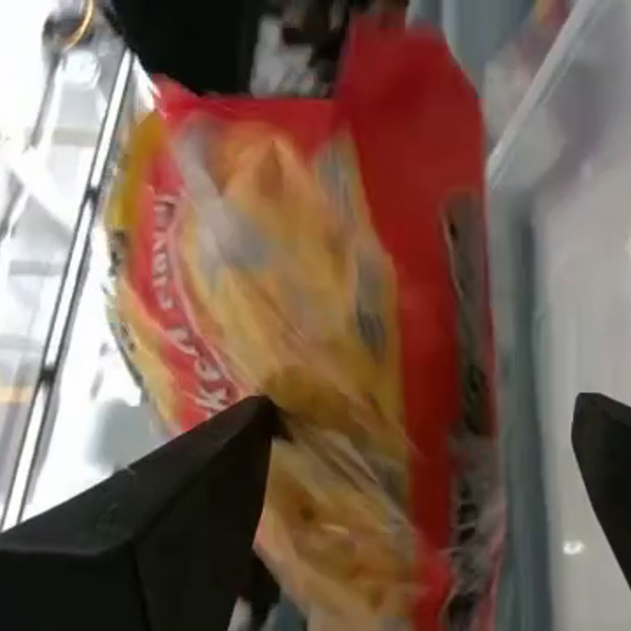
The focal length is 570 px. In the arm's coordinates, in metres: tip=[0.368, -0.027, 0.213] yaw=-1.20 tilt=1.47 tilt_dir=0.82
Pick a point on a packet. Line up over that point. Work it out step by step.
Packet: pixel (297, 300)
Going straight down, the gripper lands at: (433, 420)
Offset right in the image ≈ 0.015 m (measured parallel to the ground, though from here the point appears left of the landing spot)
Offset up in the image ≈ 0.011 m
Image right, in the arm's axes = (cos(yaw), sin(yaw)) = (cos(-1.20), sin(-1.20)) = (0.362, -0.932)
Image up, in the arm's axes = (-sin(yaw), cos(yaw)) = (0.932, 0.362)
Move = offset right × image right + offset up × image up = 0.015 × (0.362, -0.932) + 0.011 × (0.932, 0.362) = (0.016, -0.010) m
Goal = tip + move = (0.368, -0.027) + (0.016, -0.010) = (0.384, -0.037) m
Length of the move = √(0.016² + (-0.010)²) = 0.019 m
Lined up already (within 0.02 m)? 0.019 < 0.02, so yes
